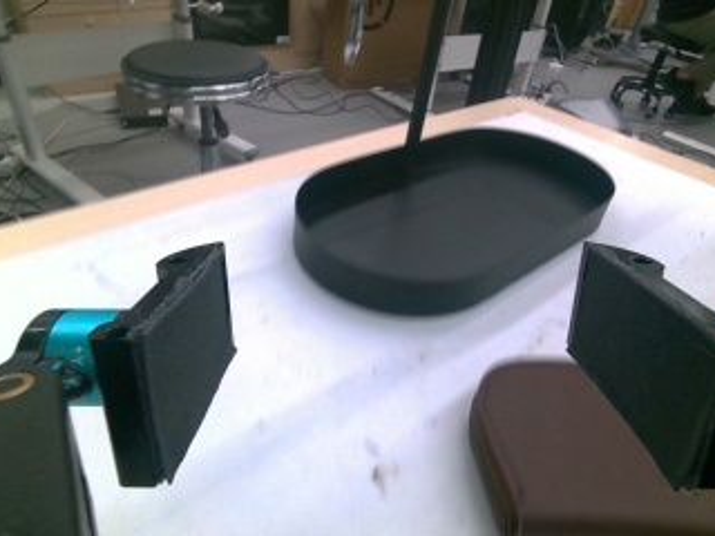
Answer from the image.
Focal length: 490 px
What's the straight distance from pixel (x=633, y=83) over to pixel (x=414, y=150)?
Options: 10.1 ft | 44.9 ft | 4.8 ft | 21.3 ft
10.1 ft
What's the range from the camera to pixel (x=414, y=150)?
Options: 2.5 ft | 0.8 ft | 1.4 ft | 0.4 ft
1.4 ft
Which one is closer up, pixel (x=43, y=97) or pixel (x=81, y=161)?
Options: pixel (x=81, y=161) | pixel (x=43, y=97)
pixel (x=81, y=161)
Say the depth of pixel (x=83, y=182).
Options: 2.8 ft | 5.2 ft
5.2 ft
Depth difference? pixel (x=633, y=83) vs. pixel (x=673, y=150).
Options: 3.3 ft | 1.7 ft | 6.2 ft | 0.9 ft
1.7 ft
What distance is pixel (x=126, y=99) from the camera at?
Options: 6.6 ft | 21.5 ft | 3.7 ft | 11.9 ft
6.6 ft
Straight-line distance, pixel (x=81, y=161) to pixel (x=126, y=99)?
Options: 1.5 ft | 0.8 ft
1.5 ft
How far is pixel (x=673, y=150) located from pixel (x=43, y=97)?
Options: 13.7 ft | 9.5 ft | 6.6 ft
9.5 ft
